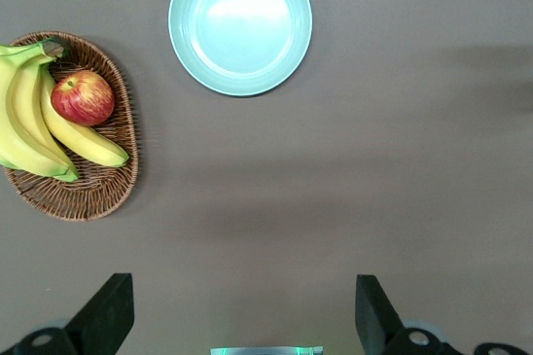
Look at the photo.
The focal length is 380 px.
To center the plate at <239, 9> on the gripper's axis, what sideways and vertical motion is required? (in cm) No need to be exact. Answer in a sentence.
Move the gripper 3 cm to the left and 21 cm up.

How far is it, along the gripper's heading, from the fingertips to the plate at <239, 9>? (in cm) No need to be exact. Tell me briefly.
Something like 39 cm.

